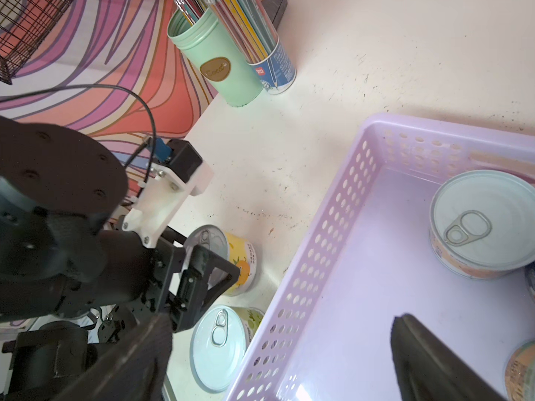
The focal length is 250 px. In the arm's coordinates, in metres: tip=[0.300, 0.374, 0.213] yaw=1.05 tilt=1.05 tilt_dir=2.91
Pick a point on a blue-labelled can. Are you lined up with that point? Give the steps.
Blue-labelled can: pixel (276, 71)
Spot straight below the gripper: (372, 335)
Offset right in the picture ≈ -0.096 m
Offset up in the picture ≈ 0.372 m
Picture right, in the arm's axes = (cos(yaw), sin(yaw)) = (cos(1.05), sin(1.05)) = (0.498, 0.867)
Picture up, in the arm's axes = (-sin(yaw), cos(yaw)) = (-0.867, 0.498)
Move = offset right * picture right + offset up * picture up = -0.096 * (0.498, 0.867) + 0.372 * (-0.867, 0.498) = (-0.370, 0.102) m
Goal = tip + move = (0.300, 0.374) + (-0.370, 0.102) = (-0.070, 0.476) m
Length of the move = sqrt((-0.370)^2 + 0.102^2) = 0.384 m
Lined up (within 0.02 m)? 0.384 >= 0.02, so no
